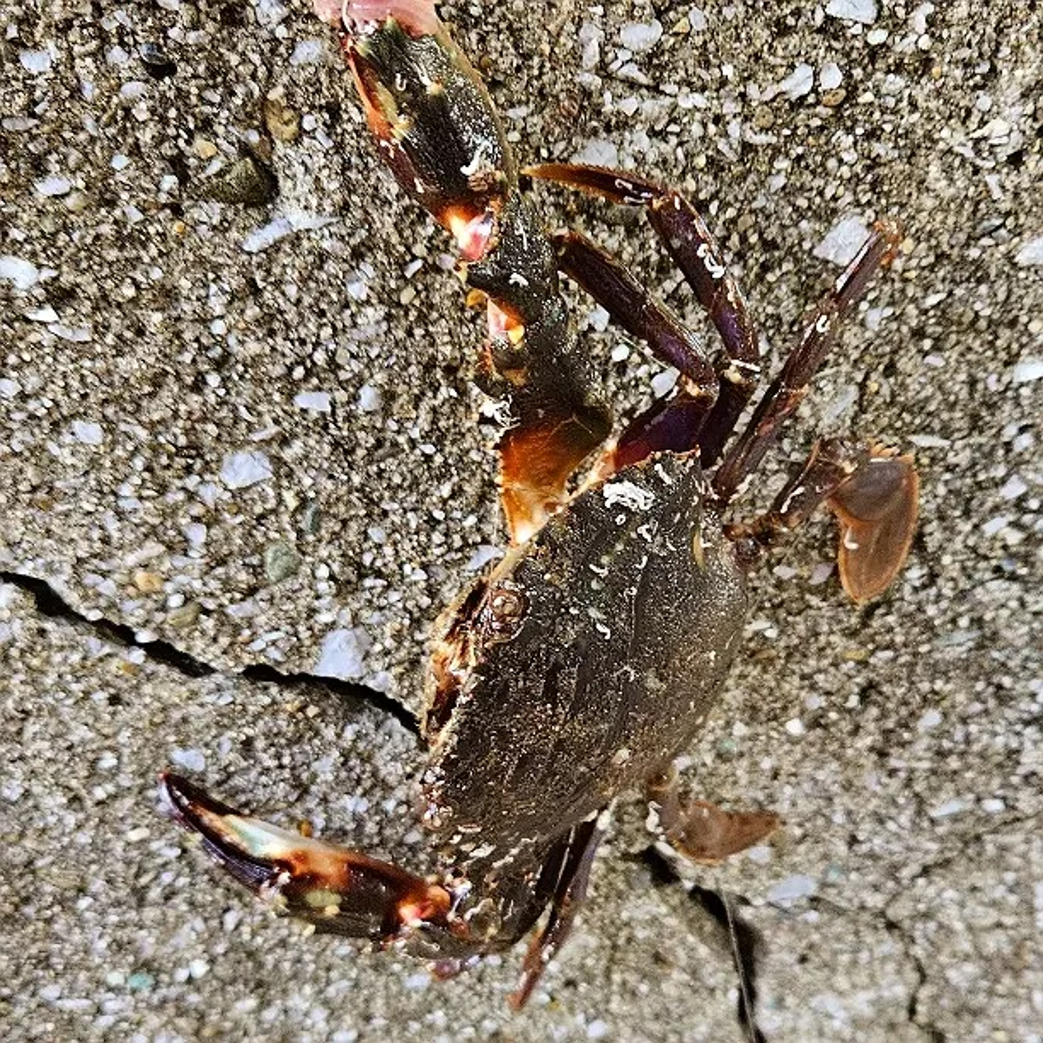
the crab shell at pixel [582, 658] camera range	25 cm
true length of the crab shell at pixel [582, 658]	7 cm
